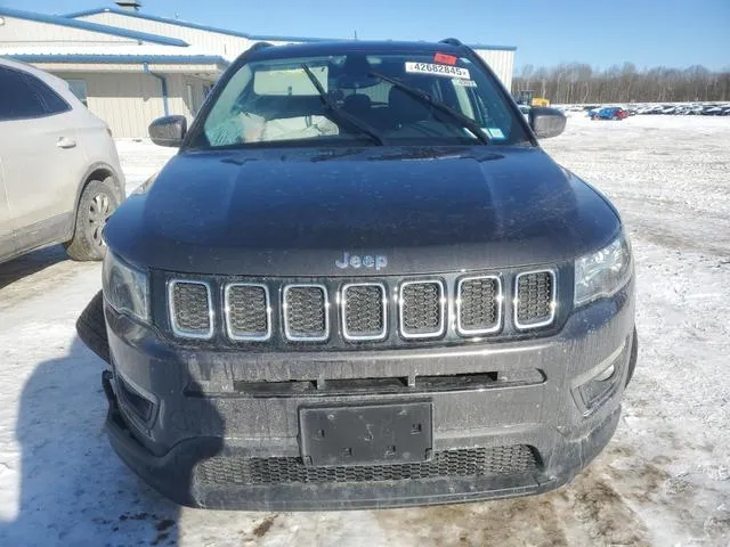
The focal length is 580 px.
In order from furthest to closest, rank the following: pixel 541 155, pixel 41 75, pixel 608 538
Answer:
1. pixel 41 75
2. pixel 541 155
3. pixel 608 538

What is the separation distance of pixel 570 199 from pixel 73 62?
2444 cm

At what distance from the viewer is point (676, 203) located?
26.0 feet

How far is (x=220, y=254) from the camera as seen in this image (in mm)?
1683

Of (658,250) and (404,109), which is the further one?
(658,250)

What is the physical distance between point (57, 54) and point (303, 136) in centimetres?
2390

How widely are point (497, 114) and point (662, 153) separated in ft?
49.2

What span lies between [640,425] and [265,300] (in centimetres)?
193

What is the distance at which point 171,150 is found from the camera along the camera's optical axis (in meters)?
17.3

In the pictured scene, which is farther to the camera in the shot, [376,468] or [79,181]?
[79,181]

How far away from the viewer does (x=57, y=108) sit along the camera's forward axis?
4.88 meters

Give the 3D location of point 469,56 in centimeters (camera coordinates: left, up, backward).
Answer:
(-62, 129, -344)

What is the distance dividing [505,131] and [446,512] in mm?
1782

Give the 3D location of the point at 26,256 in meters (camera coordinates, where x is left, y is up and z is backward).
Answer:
(3.39, 0.17, -5.82)

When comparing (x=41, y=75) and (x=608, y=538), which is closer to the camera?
(x=608, y=538)

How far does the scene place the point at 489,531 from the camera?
2020 mm

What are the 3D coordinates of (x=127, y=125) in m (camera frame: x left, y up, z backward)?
(9.67, 6.01, -23.58)

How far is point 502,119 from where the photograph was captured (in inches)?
116

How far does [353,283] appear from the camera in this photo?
164 cm

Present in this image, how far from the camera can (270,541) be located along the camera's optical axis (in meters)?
1.98

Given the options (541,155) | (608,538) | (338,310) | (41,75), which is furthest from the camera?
(41,75)

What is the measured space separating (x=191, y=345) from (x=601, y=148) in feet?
59.7

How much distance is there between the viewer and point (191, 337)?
1712mm
